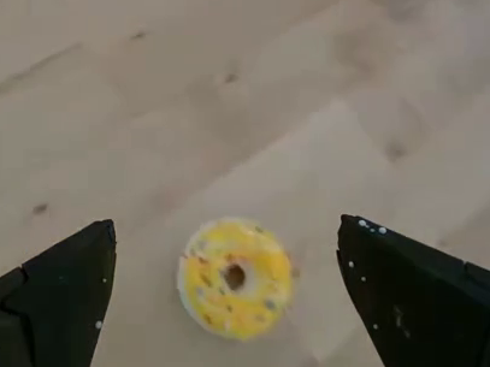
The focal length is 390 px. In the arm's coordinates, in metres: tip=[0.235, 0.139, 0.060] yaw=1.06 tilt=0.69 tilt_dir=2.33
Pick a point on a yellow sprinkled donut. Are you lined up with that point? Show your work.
Yellow sprinkled donut: at (234, 262)
Where the gripper would land, going straight down: (174, 248)
Gap right in the picture ~ 0.025 m
Gap up in the picture ~ -0.007 m
Picture right, in the arm's axes = (cos(yaw), sin(yaw)) = (cos(1.06), sin(1.06)) = (0.489, 0.872)
Picture up, in the arm's axes = (-sin(yaw), cos(yaw)) = (-0.872, 0.489)
Move = gap right * picture right + gap up * picture up = 0.025 * (0.489, 0.872) + (-0.007) * (-0.872, 0.489) = (0.018, 0.018) m
Target = tip + move = (0.235, 0.139) + (0.018, 0.018) = (0.253, 0.157) m
Length of the move = sqrt(0.018**2 + 0.018**2) = 0.025 m
Lined up (within 0.02 m)? 0.025 >= 0.02, so no
